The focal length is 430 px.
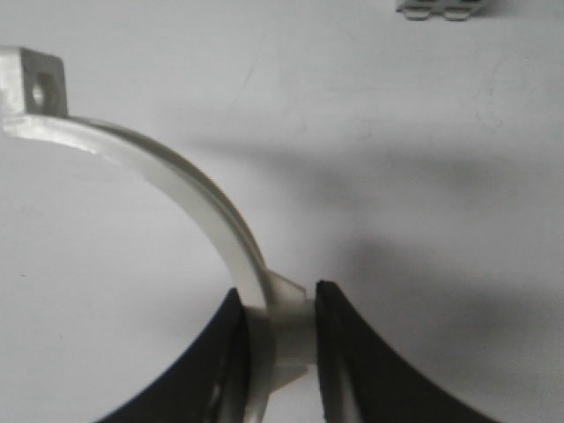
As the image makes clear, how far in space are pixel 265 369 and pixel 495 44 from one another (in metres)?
0.18

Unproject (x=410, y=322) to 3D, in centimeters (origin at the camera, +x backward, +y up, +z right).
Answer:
(-20.7, -5.8, 6.2)

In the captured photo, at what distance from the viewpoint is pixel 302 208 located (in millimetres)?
205

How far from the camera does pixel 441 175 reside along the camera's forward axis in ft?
0.67

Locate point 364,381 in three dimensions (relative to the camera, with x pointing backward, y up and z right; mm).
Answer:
(-71, -29, 14)

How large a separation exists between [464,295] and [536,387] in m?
0.06

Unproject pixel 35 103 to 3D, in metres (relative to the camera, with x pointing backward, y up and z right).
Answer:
(-0.107, 0.024, -0.059)

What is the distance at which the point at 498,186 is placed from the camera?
0.20 m

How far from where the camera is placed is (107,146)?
0.10 m

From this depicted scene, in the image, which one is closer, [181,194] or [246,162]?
[181,194]

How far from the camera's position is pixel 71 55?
20.3 cm

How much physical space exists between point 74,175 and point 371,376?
0.18m

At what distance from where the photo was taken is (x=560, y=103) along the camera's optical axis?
20.1 cm

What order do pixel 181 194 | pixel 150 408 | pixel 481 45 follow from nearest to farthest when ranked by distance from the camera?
1. pixel 150 408
2. pixel 181 194
3. pixel 481 45

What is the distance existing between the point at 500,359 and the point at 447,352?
0.03 m

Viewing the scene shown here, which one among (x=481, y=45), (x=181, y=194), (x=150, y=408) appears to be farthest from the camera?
(x=481, y=45)

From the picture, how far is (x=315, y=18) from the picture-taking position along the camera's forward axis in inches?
7.91

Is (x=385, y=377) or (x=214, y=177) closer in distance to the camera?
(x=385, y=377)

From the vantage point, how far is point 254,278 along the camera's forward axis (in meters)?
0.11

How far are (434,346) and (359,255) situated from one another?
56mm

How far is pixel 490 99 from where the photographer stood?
0.20 metres

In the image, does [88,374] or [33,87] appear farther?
[88,374]

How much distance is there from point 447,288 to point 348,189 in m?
0.07
